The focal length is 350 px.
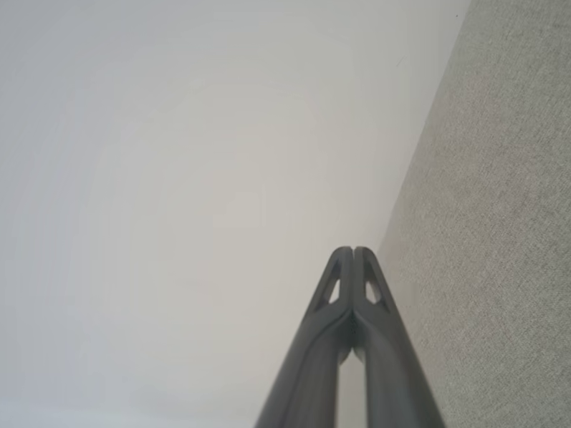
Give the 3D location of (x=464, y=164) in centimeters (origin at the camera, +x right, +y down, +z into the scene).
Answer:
(13.7, -3.8, 25.3)

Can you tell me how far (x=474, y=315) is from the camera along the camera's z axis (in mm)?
214

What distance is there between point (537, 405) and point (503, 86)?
192 mm

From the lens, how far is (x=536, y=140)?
17.5 cm

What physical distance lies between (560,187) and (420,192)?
0.588ft

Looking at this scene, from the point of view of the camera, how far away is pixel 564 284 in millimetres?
147

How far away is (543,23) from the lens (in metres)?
0.18

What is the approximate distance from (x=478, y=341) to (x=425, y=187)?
0.16 metres

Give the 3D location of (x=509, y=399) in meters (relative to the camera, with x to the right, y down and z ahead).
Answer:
(0.120, 0.101, 0.177)

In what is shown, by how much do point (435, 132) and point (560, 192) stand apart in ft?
0.59

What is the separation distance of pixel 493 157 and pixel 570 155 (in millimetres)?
66

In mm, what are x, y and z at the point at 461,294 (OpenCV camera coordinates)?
(122, 57, 233)

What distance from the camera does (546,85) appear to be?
172 mm

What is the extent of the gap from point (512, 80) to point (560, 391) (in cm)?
18.0

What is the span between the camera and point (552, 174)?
0.16 metres

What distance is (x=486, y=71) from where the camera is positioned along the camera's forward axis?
24.1cm

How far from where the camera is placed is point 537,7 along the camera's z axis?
189mm

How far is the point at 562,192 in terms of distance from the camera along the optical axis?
0.500 feet
